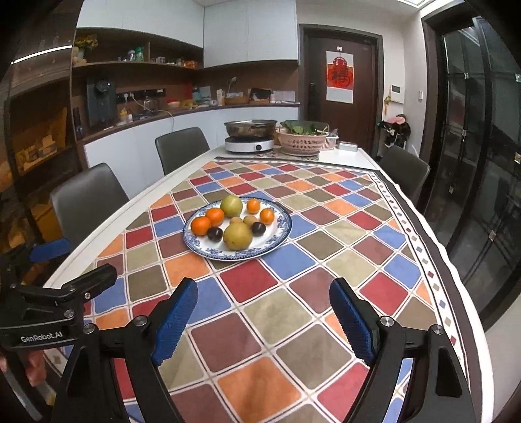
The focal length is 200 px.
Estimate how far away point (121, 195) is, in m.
0.79
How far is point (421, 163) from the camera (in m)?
0.57
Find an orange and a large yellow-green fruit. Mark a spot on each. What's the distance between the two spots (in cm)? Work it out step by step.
Orange: pixel (199, 225), depth ≈ 36.4 cm
Large yellow-green fruit: pixel (237, 237), depth ≈ 32.6 cm
Difference in the image plane ≈ 8.0 cm
Depth difference = 36.4 − 32.6 = 3.8 cm
Straight-line distance = √(difference in the image plane² + depth difference²) = √(8.0² + 3.8²) = 8.9 cm
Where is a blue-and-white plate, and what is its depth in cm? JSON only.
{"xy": [279, 229], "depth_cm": 38.3}
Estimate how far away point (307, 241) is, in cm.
36.8
